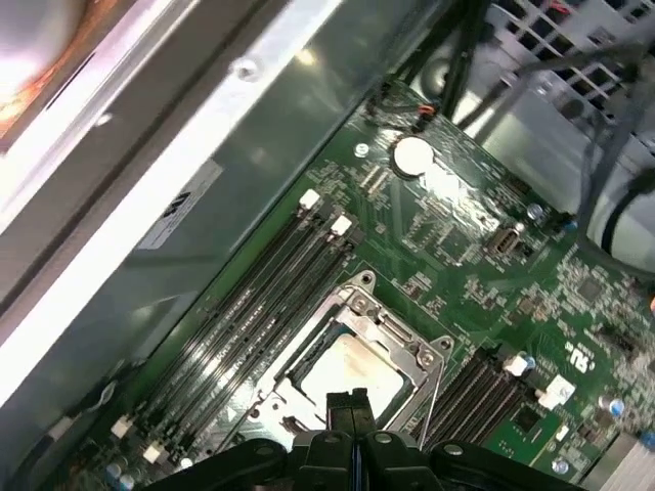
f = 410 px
> What's the distance to the cpu at (x=353, y=370) from the camera position, in centimeters? Reply in plain English.
I'd estimate 21.1cm.
> Report the depth value at the cover at (x=394, y=325). Answer in centimeters. Reply in plain English.
Approximately 21.2cm.
> How far back from the lens is the spot at (x=454, y=293), in centimeters? Reply in plain English.
22.1cm from the camera.
> Tell me the distance from the viewpoint to the spot at (x=363, y=293). Answer in centimeters. Reply in plain English.
I'd say 21.5cm.
